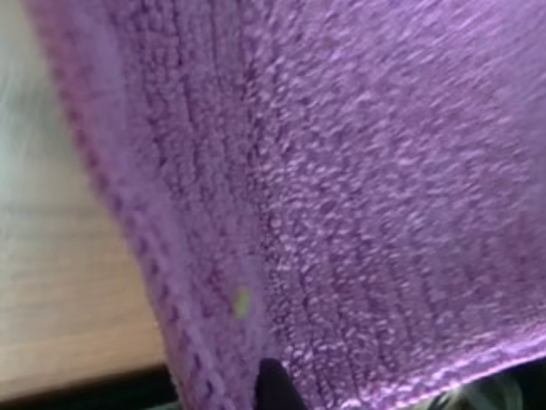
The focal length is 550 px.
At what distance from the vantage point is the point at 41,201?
7.08 inches

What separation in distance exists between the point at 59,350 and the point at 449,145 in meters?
0.185

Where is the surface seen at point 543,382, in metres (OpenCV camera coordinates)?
(0.185, 0.121, 0.389)

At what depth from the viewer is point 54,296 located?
0.707 ft

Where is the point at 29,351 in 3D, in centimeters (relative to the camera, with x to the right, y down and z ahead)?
(-10.6, 6.4, 23.2)

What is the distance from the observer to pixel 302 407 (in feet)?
0.244

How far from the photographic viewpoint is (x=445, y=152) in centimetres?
16.9

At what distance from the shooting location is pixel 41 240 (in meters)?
0.192

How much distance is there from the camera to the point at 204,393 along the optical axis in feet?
0.244

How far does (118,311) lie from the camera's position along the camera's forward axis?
0.241m

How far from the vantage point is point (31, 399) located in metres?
0.259

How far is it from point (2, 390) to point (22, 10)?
18.2cm

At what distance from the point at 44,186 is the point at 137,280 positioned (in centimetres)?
7.1

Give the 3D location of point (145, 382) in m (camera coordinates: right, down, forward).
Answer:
(-0.068, 0.095, 0.291)

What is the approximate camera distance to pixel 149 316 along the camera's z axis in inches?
10.08
